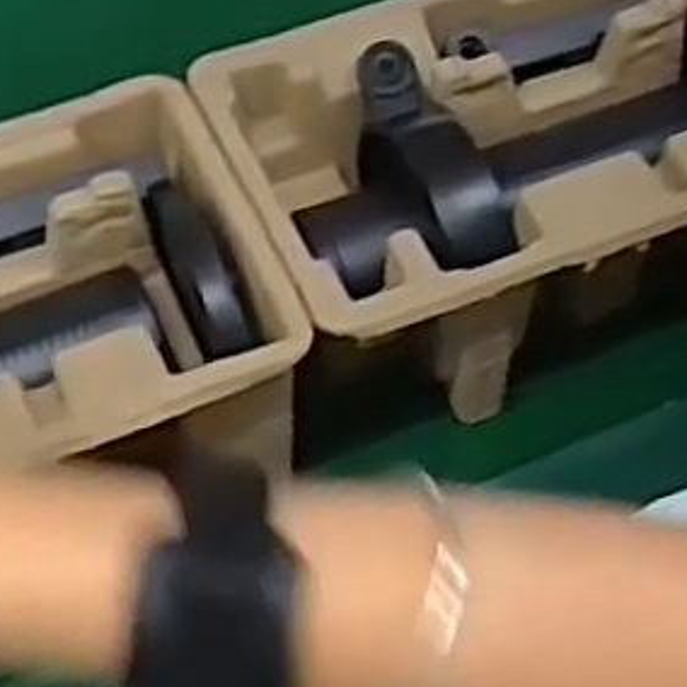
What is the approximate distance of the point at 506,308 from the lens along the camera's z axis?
0.507 m

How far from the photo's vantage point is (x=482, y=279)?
0.470 m

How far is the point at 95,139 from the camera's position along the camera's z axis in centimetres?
53.2

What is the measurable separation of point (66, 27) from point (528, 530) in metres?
0.702

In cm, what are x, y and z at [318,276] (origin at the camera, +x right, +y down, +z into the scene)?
(-0.8, -2.2, 47.6)

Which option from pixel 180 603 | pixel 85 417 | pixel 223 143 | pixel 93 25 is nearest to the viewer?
pixel 180 603

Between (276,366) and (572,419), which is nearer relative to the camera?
(276,366)

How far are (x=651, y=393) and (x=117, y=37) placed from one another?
1.576ft

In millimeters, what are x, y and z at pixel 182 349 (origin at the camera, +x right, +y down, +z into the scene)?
(-58, 2, 520)

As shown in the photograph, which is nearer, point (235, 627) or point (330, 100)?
point (235, 627)

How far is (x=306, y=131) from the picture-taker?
0.546m

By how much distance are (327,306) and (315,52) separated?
119 millimetres

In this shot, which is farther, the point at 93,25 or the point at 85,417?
the point at 93,25

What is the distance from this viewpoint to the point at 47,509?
28.5cm

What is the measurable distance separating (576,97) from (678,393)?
12.7 cm

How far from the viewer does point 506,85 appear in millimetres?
542

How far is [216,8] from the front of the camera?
0.875 meters

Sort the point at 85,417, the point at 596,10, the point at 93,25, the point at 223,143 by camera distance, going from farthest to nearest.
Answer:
the point at 93,25
the point at 596,10
the point at 223,143
the point at 85,417

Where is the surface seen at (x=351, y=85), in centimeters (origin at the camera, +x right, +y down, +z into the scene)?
(0.3, -9.8, 53.7)

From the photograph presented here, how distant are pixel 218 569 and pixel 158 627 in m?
0.016

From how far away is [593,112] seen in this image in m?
0.556

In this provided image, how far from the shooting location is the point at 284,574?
0.289 m

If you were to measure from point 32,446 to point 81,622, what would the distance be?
0.539ft
